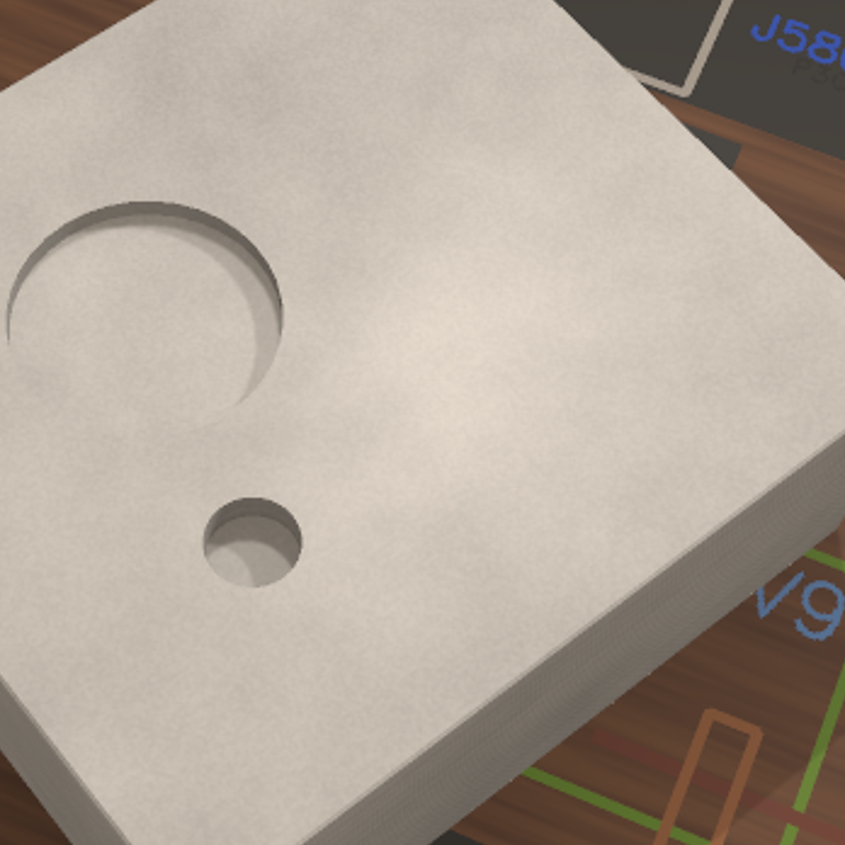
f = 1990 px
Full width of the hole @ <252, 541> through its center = 1.4 cm
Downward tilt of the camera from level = 61 degrees
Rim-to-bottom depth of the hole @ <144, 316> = 0.4 cm
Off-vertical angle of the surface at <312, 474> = 90 degrees
